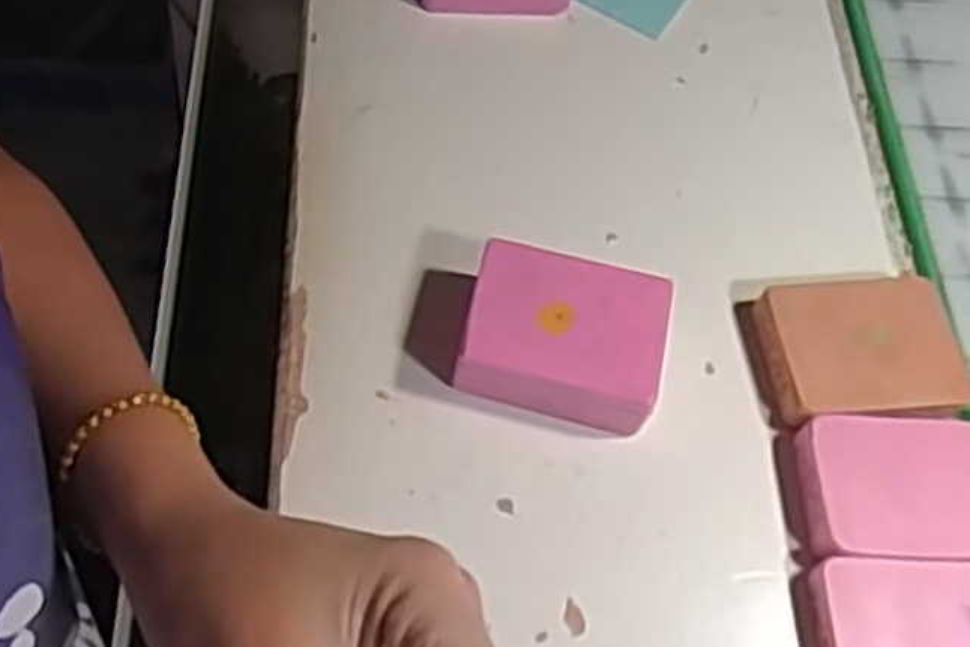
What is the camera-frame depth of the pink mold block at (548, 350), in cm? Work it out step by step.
Edge pixels: (466, 316), (664, 362)
Actual size across the line of sight ≈ 7.6 cm
Size in the image = √((664 - 466)² + (362 - 316)²) = 203 px
Focal length ≈ 1100 px
Depth = focal length · actual size / size in the image = 1100 · 7.6 / 203 = 41.2 cm
